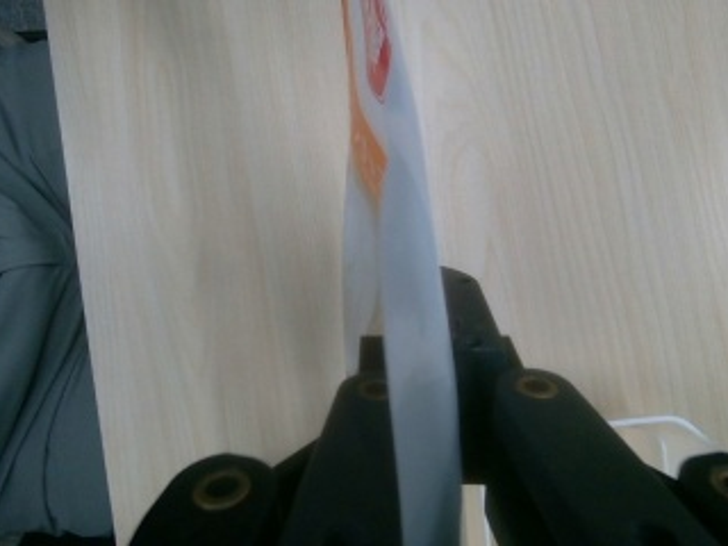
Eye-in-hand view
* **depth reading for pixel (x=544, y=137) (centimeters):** 34.3
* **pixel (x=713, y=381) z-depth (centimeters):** 33.8
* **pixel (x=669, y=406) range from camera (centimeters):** 33.4
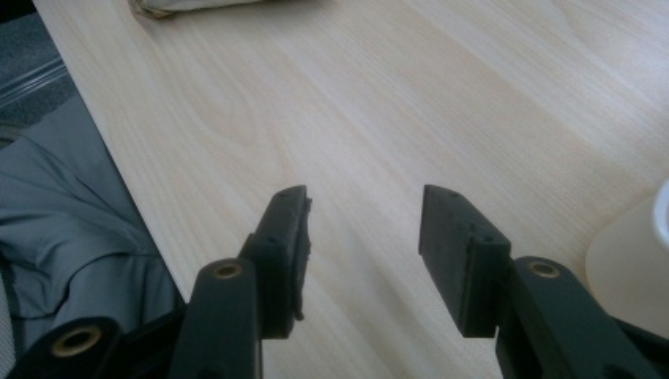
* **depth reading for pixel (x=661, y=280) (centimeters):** 9.2
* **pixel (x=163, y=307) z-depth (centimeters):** 19.7
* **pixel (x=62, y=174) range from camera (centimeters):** 23.3
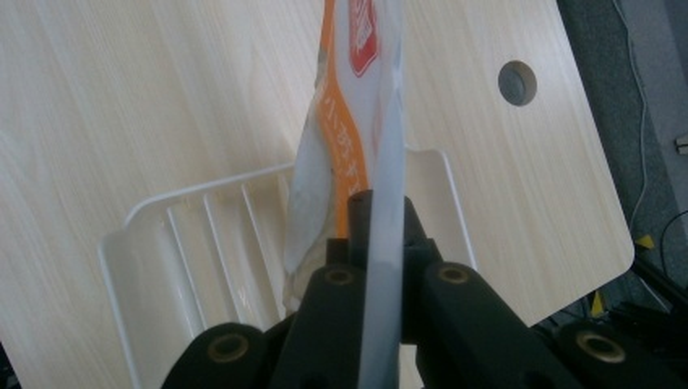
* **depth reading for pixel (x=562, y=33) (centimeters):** 39.9
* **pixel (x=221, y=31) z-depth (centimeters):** 31.0
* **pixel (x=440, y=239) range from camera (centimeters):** 28.5
